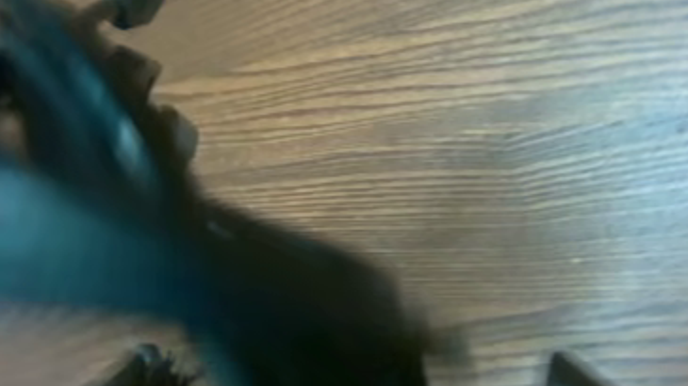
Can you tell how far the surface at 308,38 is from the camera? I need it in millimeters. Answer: 402 millimeters
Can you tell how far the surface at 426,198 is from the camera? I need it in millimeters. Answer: 349 millimeters
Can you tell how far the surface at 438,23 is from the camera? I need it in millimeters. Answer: 354 millimeters
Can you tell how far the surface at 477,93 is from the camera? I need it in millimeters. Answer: 338 millimeters
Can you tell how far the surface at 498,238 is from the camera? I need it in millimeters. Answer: 326 millimeters
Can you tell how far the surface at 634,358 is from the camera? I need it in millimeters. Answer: 288 millimeters
